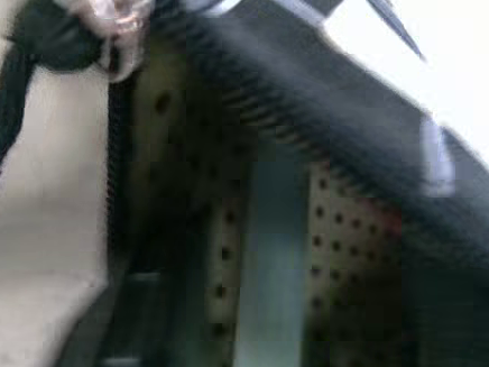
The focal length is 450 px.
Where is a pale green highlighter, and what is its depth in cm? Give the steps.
Position in the image: (268, 303)
Opposite edges: (240, 289), (305, 293)
Size in the image = sqrt((305 - 240)**2 + (293 - 289)**2) = 65 px
True size ~ 1.5 cm
Distance = focal length * true size / size in the image = 450 * 1.5 / 65 = 10.4 cm
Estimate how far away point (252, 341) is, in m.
0.10
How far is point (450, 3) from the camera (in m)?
0.18
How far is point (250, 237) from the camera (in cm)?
10.1
